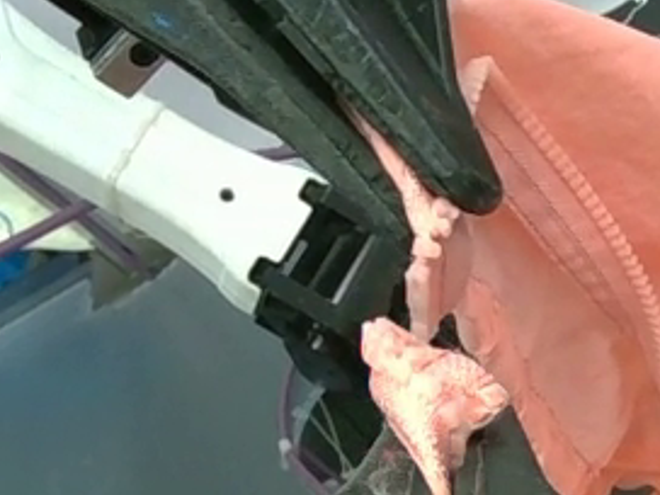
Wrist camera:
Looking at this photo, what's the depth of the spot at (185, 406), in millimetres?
approximately 737 millimeters
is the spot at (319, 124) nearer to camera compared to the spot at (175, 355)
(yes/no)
yes
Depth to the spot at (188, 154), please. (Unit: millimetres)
approximately 505 millimeters
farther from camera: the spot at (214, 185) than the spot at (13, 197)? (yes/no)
no
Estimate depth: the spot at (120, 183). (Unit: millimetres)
approximately 496 millimeters
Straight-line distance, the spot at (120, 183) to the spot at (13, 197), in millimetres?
approximately 376 millimeters
